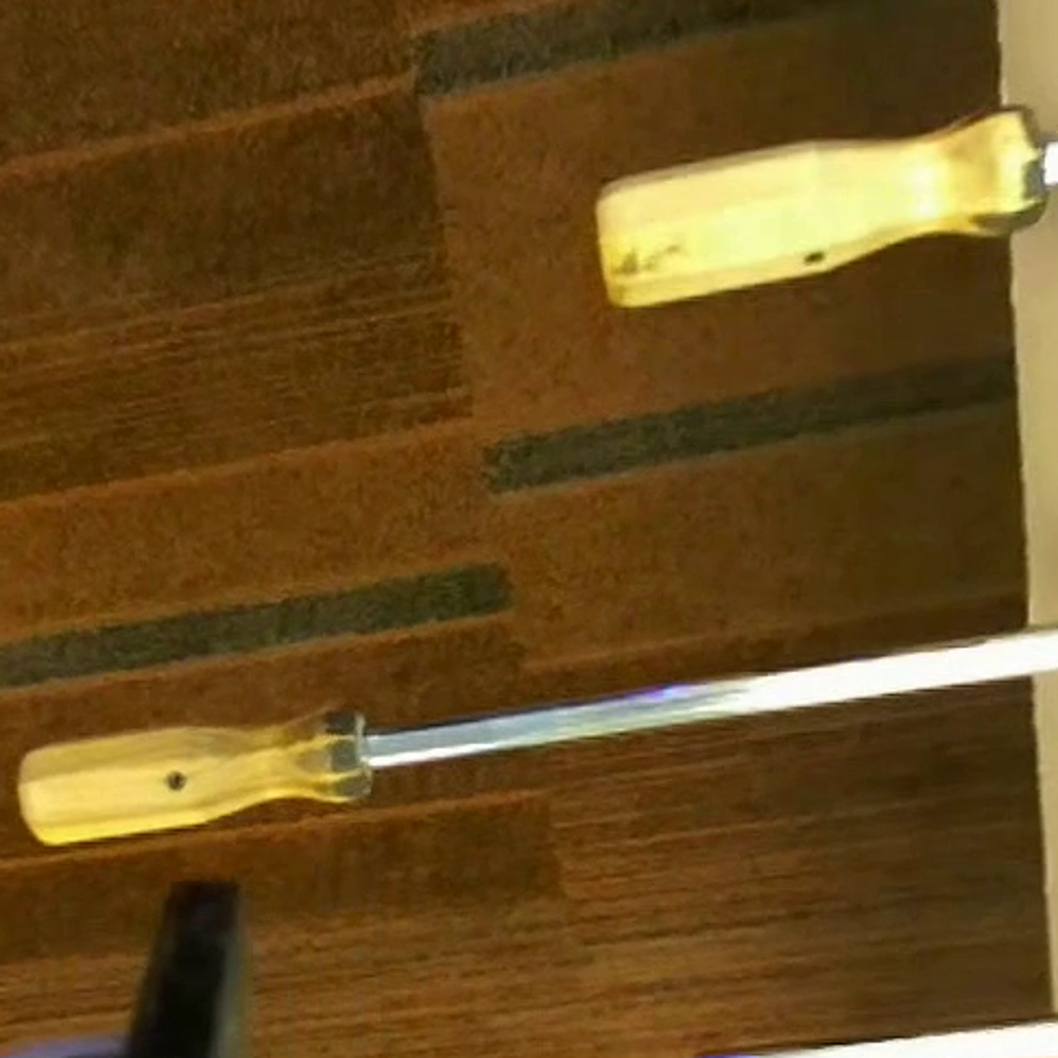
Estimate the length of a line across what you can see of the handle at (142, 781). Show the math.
True size ≈ 12.0 cm
Edge pixels: (21, 799), (362, 750)
Size in pixels = sqrt((362 - 21)^2 + (799 - 750)^2) = 345 px
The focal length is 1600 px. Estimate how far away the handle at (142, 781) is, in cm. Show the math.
Distance = focal length * true size / size in pixels = 1600 * 12.0 / 345 = 55.7 cm
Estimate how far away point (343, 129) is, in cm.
125.9
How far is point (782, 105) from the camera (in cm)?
121.2
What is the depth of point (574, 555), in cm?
138.1
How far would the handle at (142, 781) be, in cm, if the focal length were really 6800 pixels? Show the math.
Distance = focal length * true size / size in pixels = 6800 * 12.0 / 345 = 236.5 cm
